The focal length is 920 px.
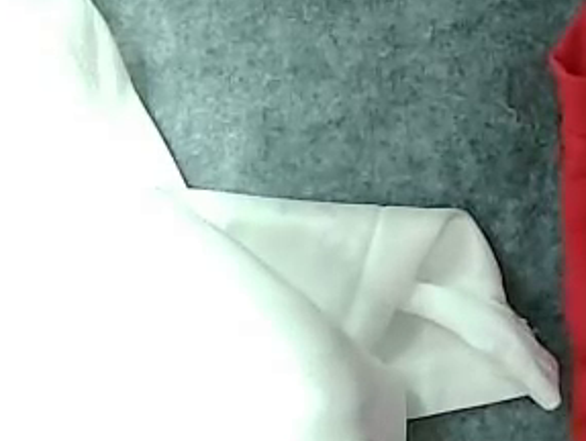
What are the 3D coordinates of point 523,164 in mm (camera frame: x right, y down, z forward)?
(64, -16, 253)

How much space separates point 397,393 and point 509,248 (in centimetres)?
5.2

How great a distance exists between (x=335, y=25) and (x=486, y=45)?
0.141 feet

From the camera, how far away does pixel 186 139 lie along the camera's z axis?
0.278 meters

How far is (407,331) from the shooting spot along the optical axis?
0.253 meters

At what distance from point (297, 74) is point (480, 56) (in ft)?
0.172

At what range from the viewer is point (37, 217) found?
285 mm

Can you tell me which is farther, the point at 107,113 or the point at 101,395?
the point at 107,113

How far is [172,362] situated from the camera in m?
0.228

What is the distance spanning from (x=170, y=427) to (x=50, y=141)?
0.300ft

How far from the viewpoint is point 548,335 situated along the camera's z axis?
25.0cm

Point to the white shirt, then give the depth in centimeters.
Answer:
(90, 401), 22.8 centimeters

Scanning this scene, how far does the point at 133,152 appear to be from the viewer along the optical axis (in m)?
0.277

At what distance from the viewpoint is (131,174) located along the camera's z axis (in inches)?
10.94

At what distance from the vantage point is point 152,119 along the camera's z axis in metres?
0.281

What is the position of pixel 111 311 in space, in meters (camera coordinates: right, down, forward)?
(-0.044, 0.022, 0.232)

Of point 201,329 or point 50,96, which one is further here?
point 50,96

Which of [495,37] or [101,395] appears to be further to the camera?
[495,37]
